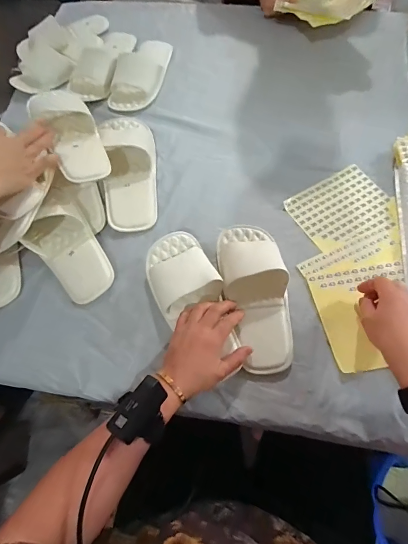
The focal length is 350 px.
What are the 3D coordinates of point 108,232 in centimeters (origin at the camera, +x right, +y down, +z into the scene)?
(-16.5, -6.8, 59.8)

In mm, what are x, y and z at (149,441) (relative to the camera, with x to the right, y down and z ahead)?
(-65, 201, 411)

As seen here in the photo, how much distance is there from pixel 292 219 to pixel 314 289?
13.5cm

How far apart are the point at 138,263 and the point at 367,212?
0.400 metres

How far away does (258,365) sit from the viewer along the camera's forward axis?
48.5 cm

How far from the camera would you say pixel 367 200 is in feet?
1.985

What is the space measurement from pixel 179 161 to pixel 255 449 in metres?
0.557

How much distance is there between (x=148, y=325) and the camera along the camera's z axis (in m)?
0.523

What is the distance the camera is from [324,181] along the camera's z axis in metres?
0.628

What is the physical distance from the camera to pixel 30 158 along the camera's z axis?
52.3 cm

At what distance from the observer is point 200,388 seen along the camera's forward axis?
45.3 centimetres

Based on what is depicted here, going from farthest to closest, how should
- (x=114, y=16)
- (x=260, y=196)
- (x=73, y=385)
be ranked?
1. (x=114, y=16)
2. (x=260, y=196)
3. (x=73, y=385)

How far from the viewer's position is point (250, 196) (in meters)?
0.624

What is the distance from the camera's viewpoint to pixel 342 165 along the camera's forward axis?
25.30 inches

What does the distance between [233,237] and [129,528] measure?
449 millimetres

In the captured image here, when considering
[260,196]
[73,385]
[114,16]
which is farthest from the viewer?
[114,16]

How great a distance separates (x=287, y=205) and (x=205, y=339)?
0.287 metres

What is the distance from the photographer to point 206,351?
0.460m

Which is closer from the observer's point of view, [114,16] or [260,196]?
[260,196]

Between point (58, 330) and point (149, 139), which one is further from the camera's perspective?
point (149, 139)

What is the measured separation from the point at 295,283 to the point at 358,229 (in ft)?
0.507

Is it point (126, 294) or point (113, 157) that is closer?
point (126, 294)

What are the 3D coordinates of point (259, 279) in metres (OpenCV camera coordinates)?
(0.082, 0.011, 0.512)
